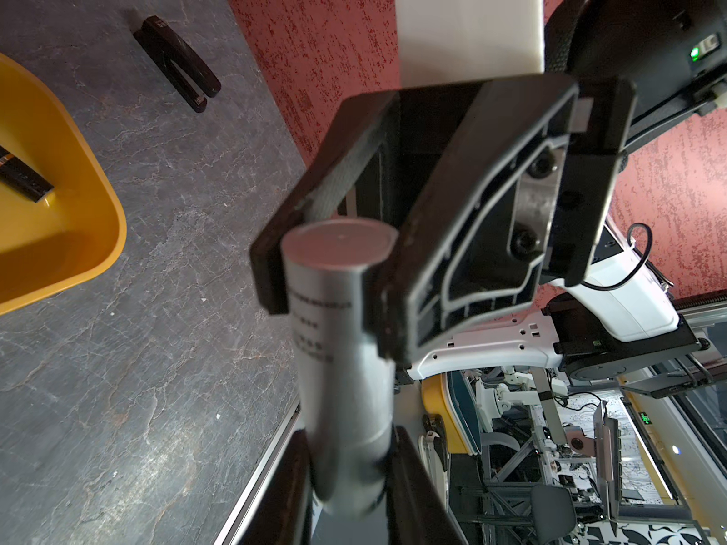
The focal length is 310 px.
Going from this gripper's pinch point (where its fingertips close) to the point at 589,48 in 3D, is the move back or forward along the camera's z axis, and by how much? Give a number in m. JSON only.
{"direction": "forward", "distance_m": 0.048}

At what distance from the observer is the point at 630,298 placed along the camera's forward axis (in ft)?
1.029

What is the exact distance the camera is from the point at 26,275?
226mm

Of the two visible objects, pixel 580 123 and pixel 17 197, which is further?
pixel 17 197

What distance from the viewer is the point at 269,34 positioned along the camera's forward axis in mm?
635

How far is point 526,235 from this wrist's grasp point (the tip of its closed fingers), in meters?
0.081

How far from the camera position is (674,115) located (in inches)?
6.19

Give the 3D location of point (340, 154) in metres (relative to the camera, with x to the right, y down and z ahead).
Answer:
(-0.006, -0.029, 0.081)

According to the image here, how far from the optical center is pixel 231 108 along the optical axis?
0.499 meters

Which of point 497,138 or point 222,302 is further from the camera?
point 222,302

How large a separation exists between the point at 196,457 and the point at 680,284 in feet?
2.853

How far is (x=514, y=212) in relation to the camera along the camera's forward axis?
9.0cm

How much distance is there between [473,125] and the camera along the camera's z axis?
7.5 centimetres

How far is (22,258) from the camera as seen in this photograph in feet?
0.745

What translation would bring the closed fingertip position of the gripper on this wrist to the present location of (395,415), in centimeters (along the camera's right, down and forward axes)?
(7.6, 25.3, 60.3)

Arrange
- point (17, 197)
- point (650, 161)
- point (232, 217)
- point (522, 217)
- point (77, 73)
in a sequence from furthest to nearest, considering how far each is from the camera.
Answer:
point (650, 161)
point (232, 217)
point (77, 73)
point (17, 197)
point (522, 217)

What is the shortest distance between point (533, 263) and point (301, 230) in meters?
0.072

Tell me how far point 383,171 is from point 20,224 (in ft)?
1.017

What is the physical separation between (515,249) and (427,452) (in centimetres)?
78.1

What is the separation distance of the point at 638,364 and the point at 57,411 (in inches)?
21.60

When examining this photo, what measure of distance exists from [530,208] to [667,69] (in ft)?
0.366

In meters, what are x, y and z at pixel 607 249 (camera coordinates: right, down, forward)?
(0.227, -0.021, 0.297)

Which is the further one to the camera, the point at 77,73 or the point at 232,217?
the point at 232,217

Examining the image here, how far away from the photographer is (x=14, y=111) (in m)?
0.222

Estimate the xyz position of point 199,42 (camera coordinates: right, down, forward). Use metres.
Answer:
(-0.262, -0.342, 0.472)

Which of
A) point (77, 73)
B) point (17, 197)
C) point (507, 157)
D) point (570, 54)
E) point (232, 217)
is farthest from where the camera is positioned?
point (232, 217)

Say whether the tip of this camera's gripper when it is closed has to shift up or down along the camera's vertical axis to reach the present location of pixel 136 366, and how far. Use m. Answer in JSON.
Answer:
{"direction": "down", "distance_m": 0.033}
